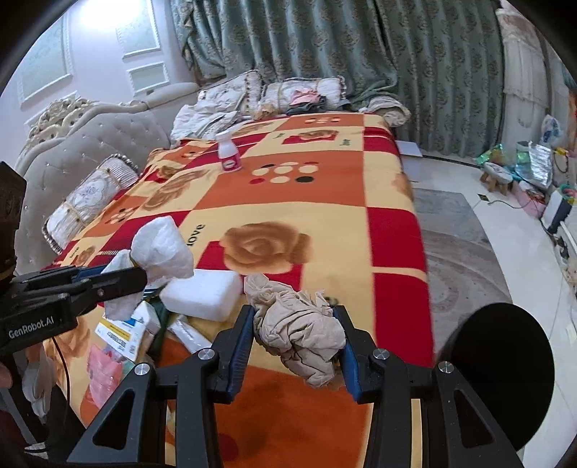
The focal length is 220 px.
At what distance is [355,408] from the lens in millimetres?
148

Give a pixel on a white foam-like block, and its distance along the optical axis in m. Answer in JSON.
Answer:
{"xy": [201, 293], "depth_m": 0.222}

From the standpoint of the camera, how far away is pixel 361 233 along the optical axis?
0.291 metres

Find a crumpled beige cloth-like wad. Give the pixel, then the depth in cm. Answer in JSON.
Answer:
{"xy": [299, 331], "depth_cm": 9.4}

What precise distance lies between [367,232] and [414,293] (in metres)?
0.111

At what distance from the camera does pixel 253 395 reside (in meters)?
0.171

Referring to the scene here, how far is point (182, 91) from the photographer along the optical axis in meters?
1.468

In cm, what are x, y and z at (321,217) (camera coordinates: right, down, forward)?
(4.7, -5.7, 32.9)

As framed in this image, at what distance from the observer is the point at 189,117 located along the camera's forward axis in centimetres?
145.9

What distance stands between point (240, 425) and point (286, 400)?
0.049 meters

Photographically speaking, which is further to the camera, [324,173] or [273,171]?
[273,171]

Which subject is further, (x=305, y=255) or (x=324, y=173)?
(x=324, y=173)

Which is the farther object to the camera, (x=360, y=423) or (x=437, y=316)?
(x=437, y=316)

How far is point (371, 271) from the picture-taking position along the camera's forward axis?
24.5 centimetres

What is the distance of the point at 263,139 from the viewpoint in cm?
69.1

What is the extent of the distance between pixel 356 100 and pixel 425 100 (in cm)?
69.1

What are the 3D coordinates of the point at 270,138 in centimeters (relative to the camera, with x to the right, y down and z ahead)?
(-6.7, -40.5, 69.0)

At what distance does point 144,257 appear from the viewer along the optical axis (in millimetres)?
126

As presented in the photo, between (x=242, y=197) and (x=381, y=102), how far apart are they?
1.241 meters
